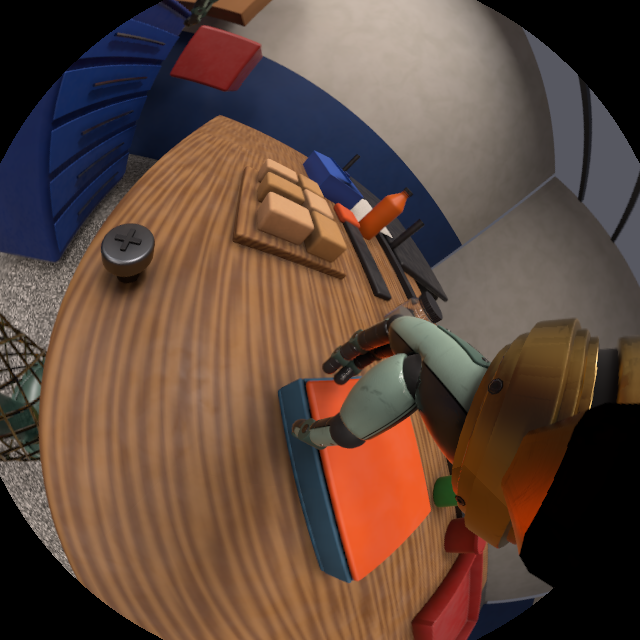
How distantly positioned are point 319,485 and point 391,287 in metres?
0.537

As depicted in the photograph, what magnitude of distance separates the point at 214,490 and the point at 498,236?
4.919 metres

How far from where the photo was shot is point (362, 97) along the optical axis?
1.235m

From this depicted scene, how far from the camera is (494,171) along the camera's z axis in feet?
6.426

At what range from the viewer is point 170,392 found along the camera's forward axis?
0.143 m

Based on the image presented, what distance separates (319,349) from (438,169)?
3111mm

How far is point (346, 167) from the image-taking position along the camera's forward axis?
1039 mm

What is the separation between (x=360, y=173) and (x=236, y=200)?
237.7 centimetres

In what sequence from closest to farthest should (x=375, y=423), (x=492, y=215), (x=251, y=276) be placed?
(x=375, y=423) < (x=251, y=276) < (x=492, y=215)

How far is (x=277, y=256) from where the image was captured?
12.57 inches

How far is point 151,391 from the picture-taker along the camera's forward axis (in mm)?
131

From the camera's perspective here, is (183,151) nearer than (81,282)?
No

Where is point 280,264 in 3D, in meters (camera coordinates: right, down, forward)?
(-0.061, -0.085, 0.318)

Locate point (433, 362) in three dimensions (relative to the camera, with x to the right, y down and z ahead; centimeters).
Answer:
(3.8, 1.4, 6.4)

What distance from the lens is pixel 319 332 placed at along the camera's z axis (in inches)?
11.74

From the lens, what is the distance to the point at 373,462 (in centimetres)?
17.0

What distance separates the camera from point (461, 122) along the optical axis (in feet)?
4.501

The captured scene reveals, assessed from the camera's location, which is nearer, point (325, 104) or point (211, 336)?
point (211, 336)

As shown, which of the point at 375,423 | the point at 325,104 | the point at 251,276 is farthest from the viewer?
the point at 325,104

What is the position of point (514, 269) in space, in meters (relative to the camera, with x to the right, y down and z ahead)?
(3.573, -0.928, 2.716)

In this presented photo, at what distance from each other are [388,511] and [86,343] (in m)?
0.319

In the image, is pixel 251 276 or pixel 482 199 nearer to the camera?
pixel 251 276

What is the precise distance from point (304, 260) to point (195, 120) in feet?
7.233
